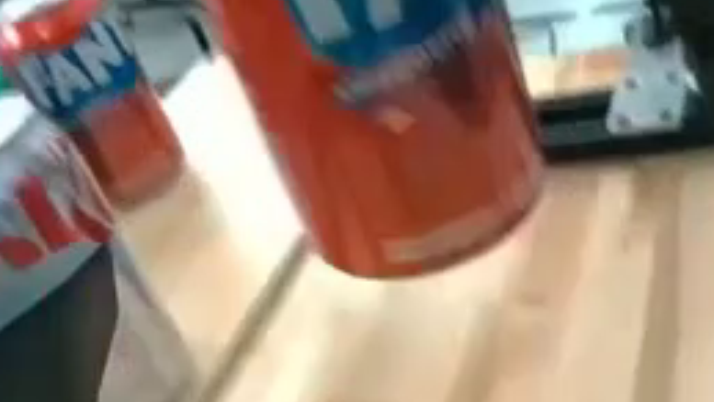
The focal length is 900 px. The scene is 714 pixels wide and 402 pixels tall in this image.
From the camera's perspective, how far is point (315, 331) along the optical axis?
0.595m

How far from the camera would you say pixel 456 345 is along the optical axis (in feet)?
1.763

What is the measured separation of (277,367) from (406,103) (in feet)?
1.361

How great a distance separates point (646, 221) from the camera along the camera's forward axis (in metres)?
0.567

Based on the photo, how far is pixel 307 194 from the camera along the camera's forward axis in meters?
0.209

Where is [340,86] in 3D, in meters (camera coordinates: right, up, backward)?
(-0.003, 0.024, -0.186)

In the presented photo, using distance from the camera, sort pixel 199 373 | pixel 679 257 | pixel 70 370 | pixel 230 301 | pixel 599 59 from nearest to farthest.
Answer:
1. pixel 70 370
2. pixel 199 373
3. pixel 230 301
4. pixel 679 257
5. pixel 599 59

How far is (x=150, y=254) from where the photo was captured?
44.7cm

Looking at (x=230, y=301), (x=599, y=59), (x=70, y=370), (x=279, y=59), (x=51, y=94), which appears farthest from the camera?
(x=599, y=59)

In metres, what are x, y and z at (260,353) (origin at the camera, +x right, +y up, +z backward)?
(-0.063, -0.100, -0.598)

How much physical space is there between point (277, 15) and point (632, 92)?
0.527 meters

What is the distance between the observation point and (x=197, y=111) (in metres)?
0.591

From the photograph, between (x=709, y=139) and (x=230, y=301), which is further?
(x=709, y=139)

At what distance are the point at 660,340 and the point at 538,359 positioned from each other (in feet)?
0.217

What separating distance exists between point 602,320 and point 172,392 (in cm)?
27.0

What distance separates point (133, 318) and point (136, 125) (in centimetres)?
19.0

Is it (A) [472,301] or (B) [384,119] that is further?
(A) [472,301]

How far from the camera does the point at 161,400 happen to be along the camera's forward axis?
0.332 m

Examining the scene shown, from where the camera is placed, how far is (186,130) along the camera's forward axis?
22.43 inches

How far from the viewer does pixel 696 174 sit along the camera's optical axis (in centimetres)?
58.7

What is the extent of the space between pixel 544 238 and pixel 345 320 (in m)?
0.141

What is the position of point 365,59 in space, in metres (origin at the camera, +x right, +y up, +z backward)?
(0.002, 0.029, -0.183)

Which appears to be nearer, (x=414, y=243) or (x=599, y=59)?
(x=414, y=243)
